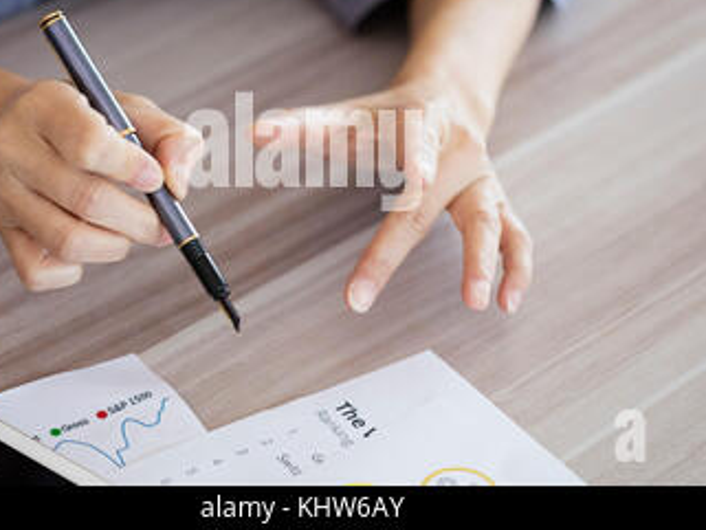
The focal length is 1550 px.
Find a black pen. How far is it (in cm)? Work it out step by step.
Position in the image: (128, 133)
Endpoints: (49, 14), (240, 326)
Size in the image = √((240 − 49)² + (326 − 14)²) = 366 px
Actual size ≈ 12.3 cm
Distance = focal length × actual size ÷ size in the image = 1550 × 12.3 ÷ 366 = 52.1 cm
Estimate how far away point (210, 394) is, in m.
0.52
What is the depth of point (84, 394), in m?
0.52
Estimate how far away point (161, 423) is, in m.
0.51
